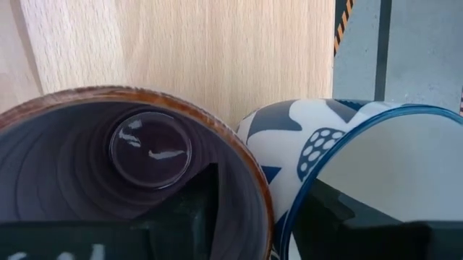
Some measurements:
Is the blue-patterned white mug on the gripper's right or left side?
right
